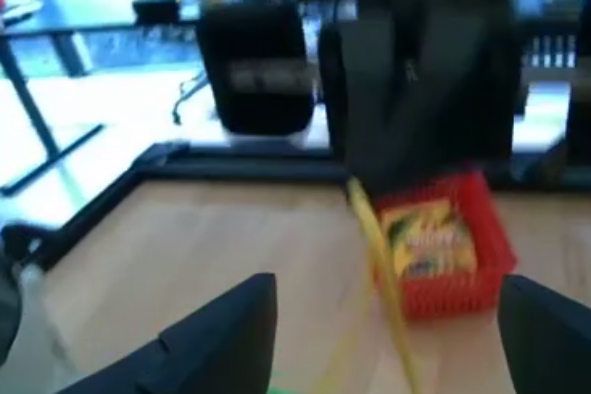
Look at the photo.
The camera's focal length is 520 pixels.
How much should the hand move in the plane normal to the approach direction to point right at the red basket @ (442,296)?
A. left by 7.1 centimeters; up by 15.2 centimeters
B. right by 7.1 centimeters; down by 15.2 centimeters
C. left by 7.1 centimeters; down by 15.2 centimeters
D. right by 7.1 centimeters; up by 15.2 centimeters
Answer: B. right by 7.1 centimeters; down by 15.2 centimeters
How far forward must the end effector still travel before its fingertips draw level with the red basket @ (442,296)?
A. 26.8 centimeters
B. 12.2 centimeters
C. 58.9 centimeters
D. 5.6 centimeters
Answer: A. 26.8 centimeters
